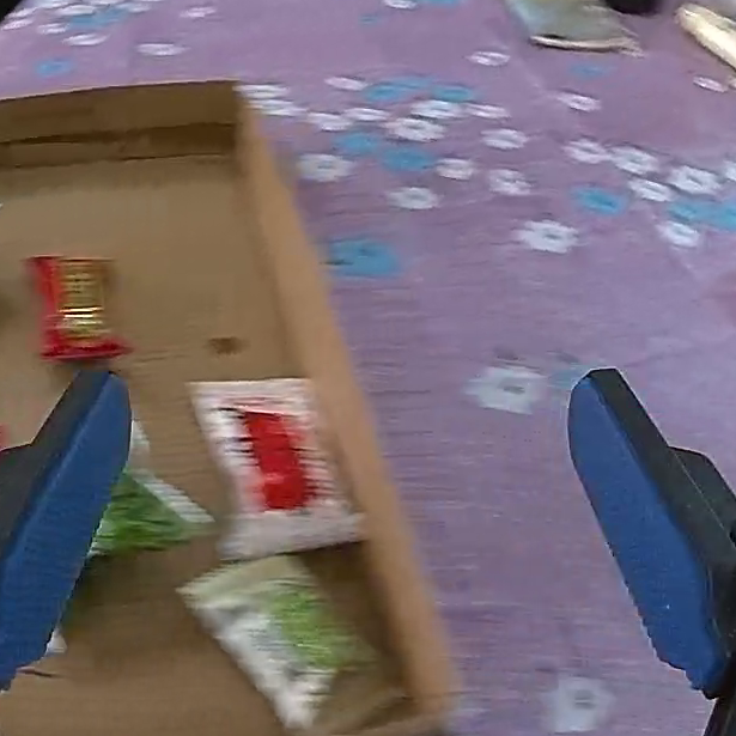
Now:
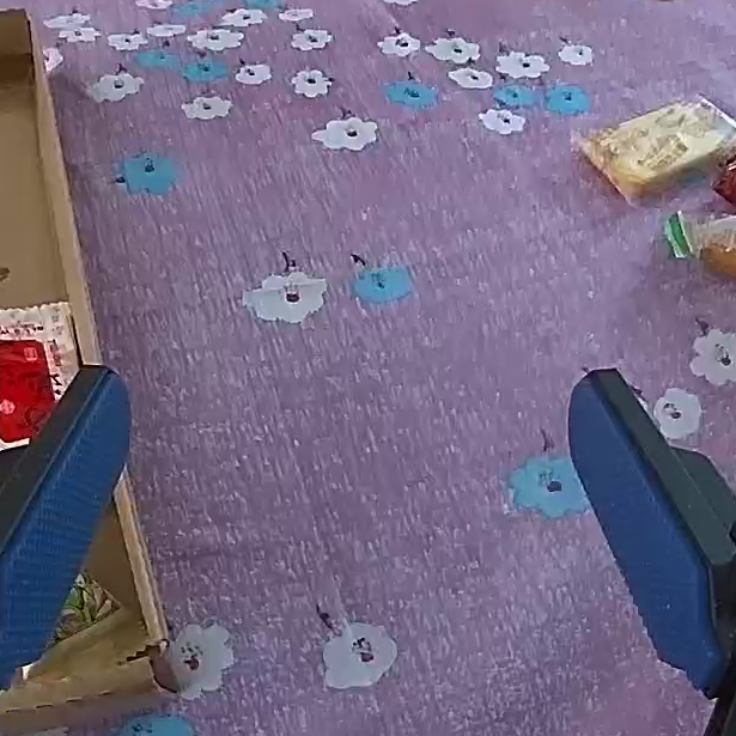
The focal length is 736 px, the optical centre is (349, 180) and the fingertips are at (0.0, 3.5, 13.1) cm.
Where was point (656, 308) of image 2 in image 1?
out of view
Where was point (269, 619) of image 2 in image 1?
[505, 673]
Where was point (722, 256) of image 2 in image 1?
out of view
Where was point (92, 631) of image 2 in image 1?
[352, 685]
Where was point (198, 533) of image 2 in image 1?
[442, 597]
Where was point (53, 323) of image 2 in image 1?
[293, 398]
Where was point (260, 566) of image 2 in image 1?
[496, 628]
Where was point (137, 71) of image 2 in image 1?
[344, 153]
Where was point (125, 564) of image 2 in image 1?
[385, 623]
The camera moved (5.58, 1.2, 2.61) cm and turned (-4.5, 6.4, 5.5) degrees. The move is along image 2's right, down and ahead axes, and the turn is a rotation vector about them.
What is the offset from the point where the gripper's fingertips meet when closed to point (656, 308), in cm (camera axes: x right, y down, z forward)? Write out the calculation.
In image 1: out of view, so can't triangulate
Depth ≈ 24.0 cm
Right of the camera ≈ 10.8 cm
Down from the camera ≈ 4.5 cm
Offset = (right, down, depth) − fingertips = (10.8, 4.5, 24.0) − (0.0, 3.5, 13.1) = (10.8, 1.0, 10.9) cm
Between the fingers? no
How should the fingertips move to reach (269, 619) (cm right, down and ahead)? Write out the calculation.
In image 1: (505, 673)
Lens distortion: too large to triangulate
Depth ≈ 15.8 cm
Right of the camera ≈ -2.0 cm
Down from the camera ≈ 10.8 cm
Offset = (right, down, depth) − fingertips = (-2.0, 10.8, 15.8) − (0.0, 3.5, 13.1) = (-2.0, 7.3, 2.7) cm
Between the fingers? no
